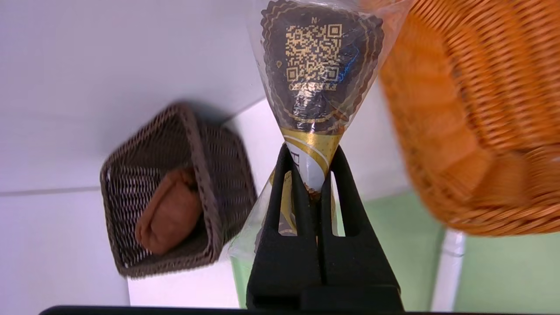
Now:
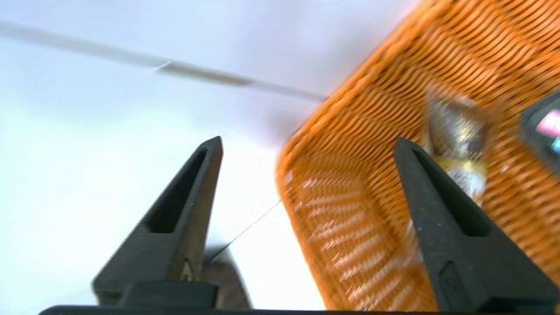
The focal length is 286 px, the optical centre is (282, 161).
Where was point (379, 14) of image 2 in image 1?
out of view
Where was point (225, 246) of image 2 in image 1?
[230, 116]
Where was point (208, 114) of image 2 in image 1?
out of view
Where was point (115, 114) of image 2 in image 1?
out of view
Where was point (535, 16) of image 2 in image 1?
out of view
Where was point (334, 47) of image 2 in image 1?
out of view
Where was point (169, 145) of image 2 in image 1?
out of view
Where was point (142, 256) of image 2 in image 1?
on the gripper
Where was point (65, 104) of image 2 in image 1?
out of view
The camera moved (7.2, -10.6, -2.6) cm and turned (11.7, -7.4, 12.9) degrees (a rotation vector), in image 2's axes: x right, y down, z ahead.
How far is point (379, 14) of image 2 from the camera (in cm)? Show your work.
Match in image 1: out of view, so can't triangulate
Depth by eye ≈ 16.1 cm
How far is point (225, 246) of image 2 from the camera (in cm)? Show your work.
Match in image 1: (230, 116)
Lens distortion: small
Without the rotation = (230, 116) rotated by (-11.7, 7.4, -12.9) degrees = (266, 183)
Parallax in y = 183 − 246 = -63 px
Pixels from centre = 183 − 161 = 22 px
Depth = (focal length × move down − pixels from centre × move ahead) / parallax = (286 × (-10.6) − 22 × (-2.6)) / (-63) = (-3031.6 − (-57.2)) / (-63) = -2974.4 / (-63) = 47.2 cm
